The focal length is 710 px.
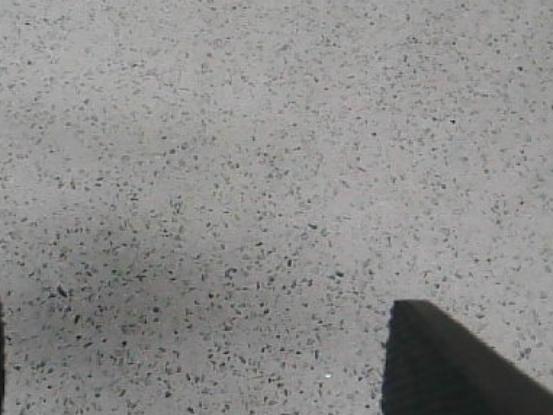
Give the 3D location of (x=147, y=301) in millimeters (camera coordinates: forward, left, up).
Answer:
(295, 54, -39)

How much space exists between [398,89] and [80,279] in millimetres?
182

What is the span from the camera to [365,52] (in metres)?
0.371

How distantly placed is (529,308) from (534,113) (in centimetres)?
10.3

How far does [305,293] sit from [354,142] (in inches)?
3.20

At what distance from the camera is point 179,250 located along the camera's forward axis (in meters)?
0.308

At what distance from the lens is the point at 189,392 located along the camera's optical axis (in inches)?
11.13

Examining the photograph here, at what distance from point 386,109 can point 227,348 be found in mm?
144

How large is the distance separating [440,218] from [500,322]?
5.1 cm

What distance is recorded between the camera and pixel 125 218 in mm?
310

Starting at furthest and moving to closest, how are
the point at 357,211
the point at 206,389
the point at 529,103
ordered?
the point at 529,103
the point at 357,211
the point at 206,389

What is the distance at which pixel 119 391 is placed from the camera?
278 mm

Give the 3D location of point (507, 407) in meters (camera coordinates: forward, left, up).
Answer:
(0.087, -0.026, -0.023)

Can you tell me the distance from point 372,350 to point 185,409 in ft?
0.264

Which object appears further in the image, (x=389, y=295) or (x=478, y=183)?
(x=478, y=183)

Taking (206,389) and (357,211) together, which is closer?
(206,389)

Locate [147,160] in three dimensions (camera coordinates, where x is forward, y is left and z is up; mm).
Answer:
(324, 59, 22)

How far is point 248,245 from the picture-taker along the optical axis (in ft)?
1.029

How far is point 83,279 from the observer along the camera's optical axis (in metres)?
0.295

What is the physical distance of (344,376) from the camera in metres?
0.296

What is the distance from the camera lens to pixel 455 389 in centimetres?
9.6

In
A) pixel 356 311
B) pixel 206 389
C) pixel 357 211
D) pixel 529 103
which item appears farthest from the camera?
pixel 529 103
